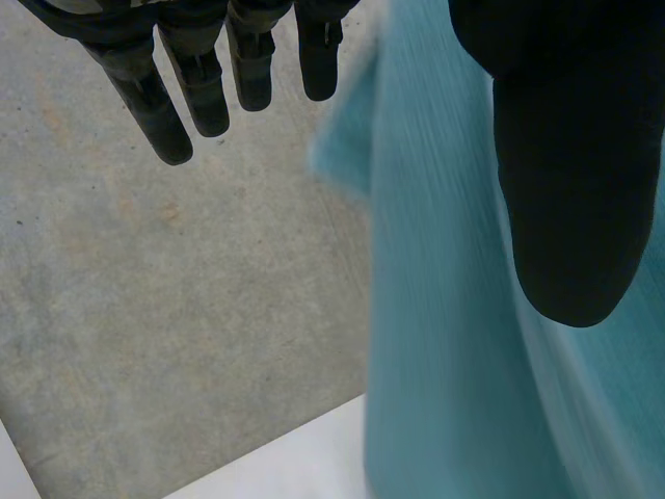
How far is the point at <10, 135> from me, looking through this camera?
about 0.575 m

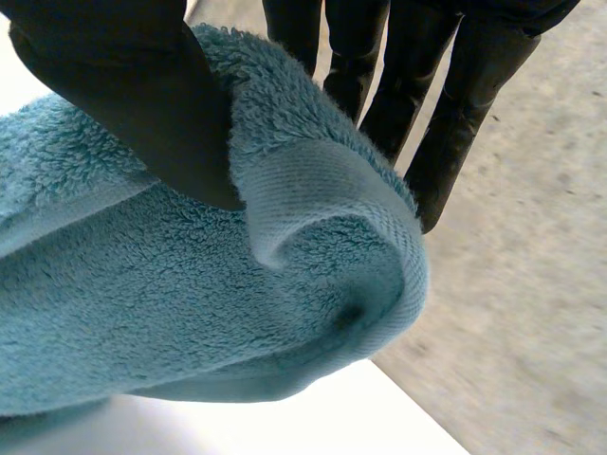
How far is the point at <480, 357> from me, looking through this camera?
about 0.564 m

